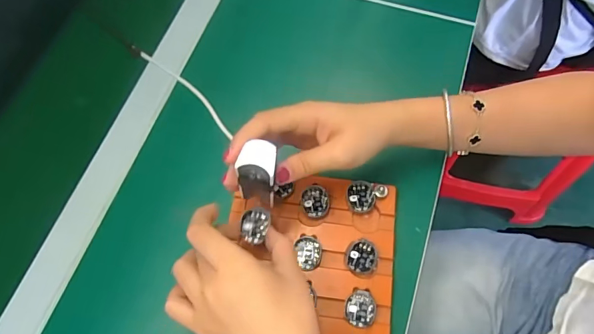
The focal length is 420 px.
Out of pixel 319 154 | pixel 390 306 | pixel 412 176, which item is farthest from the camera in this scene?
pixel 412 176

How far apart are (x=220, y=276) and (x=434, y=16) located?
39.0cm

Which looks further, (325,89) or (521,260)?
(325,89)

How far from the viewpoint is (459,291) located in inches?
18.50

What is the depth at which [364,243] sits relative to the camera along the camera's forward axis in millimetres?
369

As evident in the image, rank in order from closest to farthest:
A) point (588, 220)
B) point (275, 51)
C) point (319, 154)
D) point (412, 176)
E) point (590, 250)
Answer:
point (319, 154)
point (412, 176)
point (590, 250)
point (275, 51)
point (588, 220)

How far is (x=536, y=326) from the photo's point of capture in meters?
0.430

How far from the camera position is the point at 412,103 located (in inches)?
13.97

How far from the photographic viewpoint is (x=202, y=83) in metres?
0.568

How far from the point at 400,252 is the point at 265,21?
32.4 cm

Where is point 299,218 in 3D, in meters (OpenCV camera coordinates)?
(0.002, 0.047, 0.388)

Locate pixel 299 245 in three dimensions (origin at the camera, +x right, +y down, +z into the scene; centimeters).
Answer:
(0.2, 6.9, 37.1)

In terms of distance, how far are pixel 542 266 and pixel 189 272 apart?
0.380 m

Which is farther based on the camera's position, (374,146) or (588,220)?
(588,220)

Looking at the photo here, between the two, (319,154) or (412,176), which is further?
(412,176)

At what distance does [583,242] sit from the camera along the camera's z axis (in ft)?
1.530

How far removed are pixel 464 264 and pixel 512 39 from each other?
0.349m

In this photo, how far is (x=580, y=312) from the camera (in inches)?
14.88

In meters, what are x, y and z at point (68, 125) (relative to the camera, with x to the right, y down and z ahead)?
(-0.258, -0.046, 0.479)

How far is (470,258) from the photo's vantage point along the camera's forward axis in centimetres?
48.8

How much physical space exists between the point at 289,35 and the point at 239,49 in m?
0.068

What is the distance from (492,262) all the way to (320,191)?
23.8cm

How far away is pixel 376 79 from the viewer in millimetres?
558
